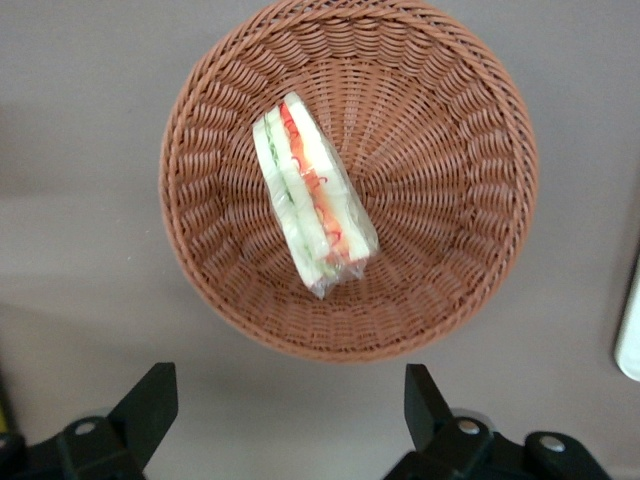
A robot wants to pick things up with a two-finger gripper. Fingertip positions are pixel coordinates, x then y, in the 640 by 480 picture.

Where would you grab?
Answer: [[281, 253], [362, 192]]

